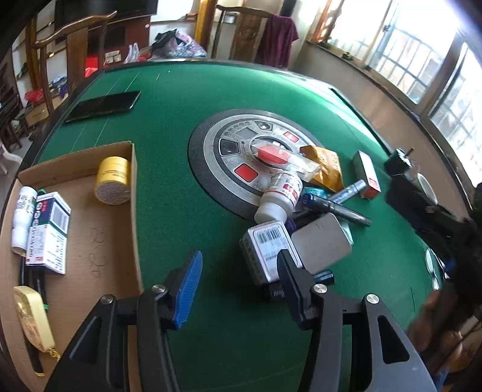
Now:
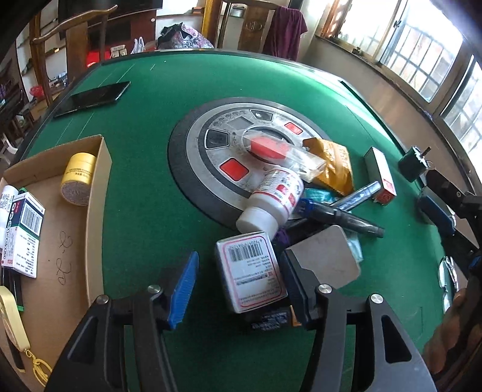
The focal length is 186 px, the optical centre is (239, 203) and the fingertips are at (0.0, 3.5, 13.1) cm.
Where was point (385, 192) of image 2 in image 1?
[370, 189]
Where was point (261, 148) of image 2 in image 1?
[266, 155]
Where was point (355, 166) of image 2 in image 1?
[344, 168]
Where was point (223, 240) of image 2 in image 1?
[251, 228]
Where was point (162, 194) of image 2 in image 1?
[189, 194]
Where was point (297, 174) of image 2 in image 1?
[297, 176]
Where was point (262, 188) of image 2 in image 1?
[272, 187]
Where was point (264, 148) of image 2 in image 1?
[270, 155]
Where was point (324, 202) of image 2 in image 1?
[320, 197]
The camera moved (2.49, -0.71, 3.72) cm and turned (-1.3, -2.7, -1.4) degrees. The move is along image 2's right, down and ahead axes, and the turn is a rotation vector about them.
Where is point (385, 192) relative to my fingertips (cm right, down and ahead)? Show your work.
In image 1: (370, 189)
Lens distortion: too large to triangulate
Depth by eye ≈ 18.2 cm
Right of the camera ≈ 18.6 cm
Down from the camera ≈ -1.4 cm
Offset = (right, down, depth) - fingertips = (18.6, -1.4, 18.2) - (0.0, 3.5, 13.1) = (18.6, -4.9, 5.1) cm
Between the fingers? no
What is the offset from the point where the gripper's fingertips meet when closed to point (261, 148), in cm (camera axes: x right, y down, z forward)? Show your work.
In image 1: (266, 155)
Lens distortion: too large to triangulate
Depth by eye ≈ 17.7 cm
Right of the camera ≈ 2.2 cm
Down from the camera ≈ -5.5 cm
Offset = (right, down, depth) - fingertips = (2.2, -5.5, 17.7) - (0.0, 3.5, 13.1) = (2.2, -9.0, 4.6) cm
Between the fingers? no
